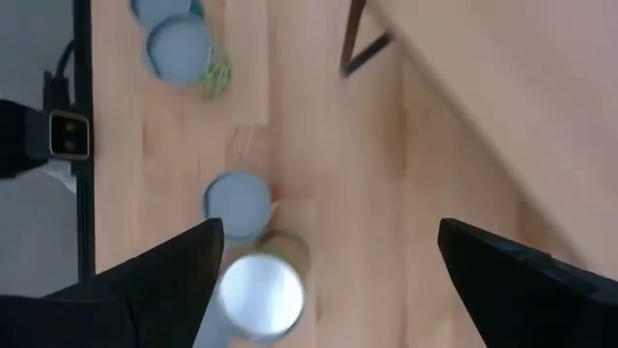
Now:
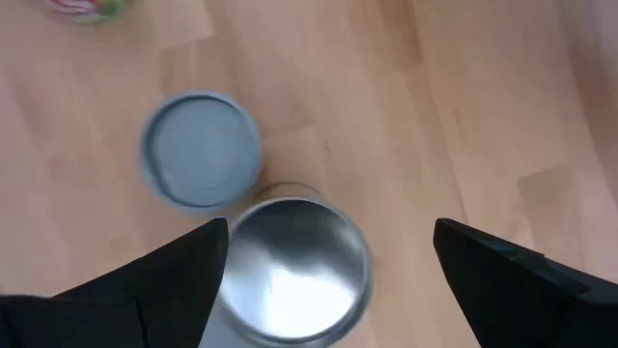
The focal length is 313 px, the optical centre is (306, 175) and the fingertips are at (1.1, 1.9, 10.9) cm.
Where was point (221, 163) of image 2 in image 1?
[245, 215]
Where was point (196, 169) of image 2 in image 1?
[230, 214]
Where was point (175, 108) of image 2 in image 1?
[228, 177]
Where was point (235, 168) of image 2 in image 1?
[252, 218]
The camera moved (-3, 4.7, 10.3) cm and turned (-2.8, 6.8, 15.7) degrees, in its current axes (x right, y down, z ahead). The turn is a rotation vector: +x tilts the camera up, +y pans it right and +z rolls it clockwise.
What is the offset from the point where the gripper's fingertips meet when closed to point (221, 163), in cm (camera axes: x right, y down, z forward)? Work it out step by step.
In image 1: (245, 215)
Lens distortion: small
Corrected for the turn = (245, 215) rotated by (2.8, -6.8, -15.7) degrees = (218, 221)
Parallax in y = 221 - 163 = 58 px
Pixels from centre = 221 - 175 = 46 px
Depth = (focal length * move down - pixels from centre * move ahead) / parallax = (313 * 4.7 - 46 * 10.3) / 58 = (1471.1 - 473.8) / 58 = 997.3 / 58 = 17.2 cm
Right of the camera = (x - centre x) * depth / focal length = (221 - 306) * 17.2 / 313 = -4.7 cm
Down from the camera = (y - centre y) * depth / focal length = (163 - 175) * 17.2 / 313 = -0.7 cm
Offset = (right, down, depth) - fingertips = (-4.7, -0.7, 17.2) - (1.1, 1.9, 10.9) = (-5.8, -2.6, 6.3) cm
Between the fingers? no
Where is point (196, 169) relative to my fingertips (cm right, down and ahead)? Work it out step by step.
In image 1: (230, 214)
Lens distortion: small
Corrected for the turn = (230, 214) rotated by (2.8, -6.8, -15.7) degrees = (202, 225)
Parallax in y = 225 - 169 = 56 px
Pixels from centre = 225 - 175 = 50 px
Depth = (focal length * move down - pixels from centre * move ahead) / parallax = (313 * 4.7 - 50 * 10.3) / 56 = (1471.1 - 515) / 56 = 956.1 / 56 = 17.1 cm
Right of the camera = (x - centre x) * depth / focal length = (196 - 306) * 17.1 / 313 = -6.0 cm
Down from the camera = (y - centre y) * depth / focal length = (169 - 175) * 17.1 / 313 = -0.3 cm
Offset = (right, down, depth) - fingertips = (-6.0, -0.3, 17.1) - (1.1, 1.9, 10.9) = (-7.1, -2.2, 6.2) cm
Between the fingers? no
